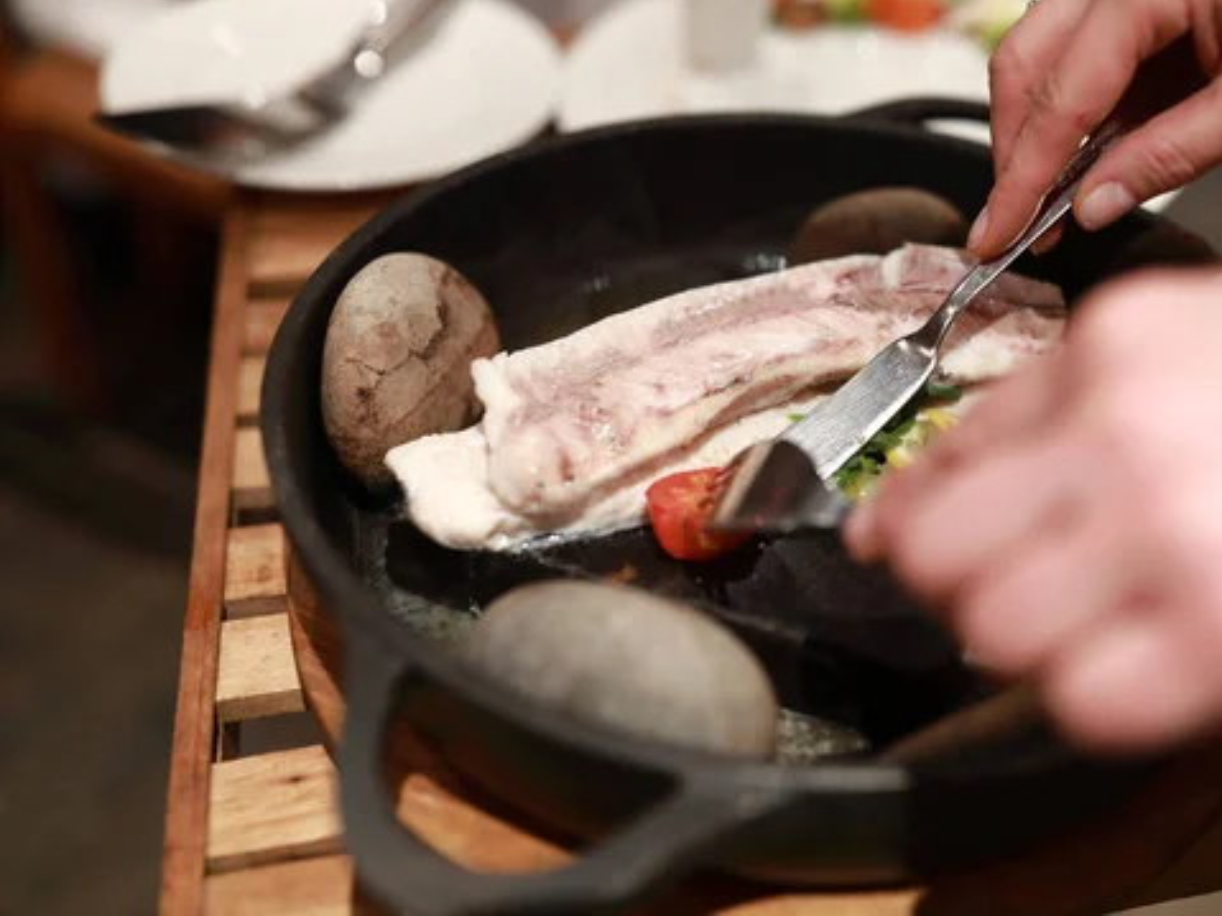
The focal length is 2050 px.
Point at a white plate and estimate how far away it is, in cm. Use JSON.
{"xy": [779, 80], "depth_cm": 89.1}
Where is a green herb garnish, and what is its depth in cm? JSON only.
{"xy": [891, 440], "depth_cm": 64.5}
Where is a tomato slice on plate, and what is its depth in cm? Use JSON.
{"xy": [690, 516], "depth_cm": 60.4}
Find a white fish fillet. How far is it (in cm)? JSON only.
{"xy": [690, 389], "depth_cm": 63.5}
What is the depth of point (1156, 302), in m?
0.458
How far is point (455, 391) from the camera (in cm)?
63.2
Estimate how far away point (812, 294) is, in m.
0.670
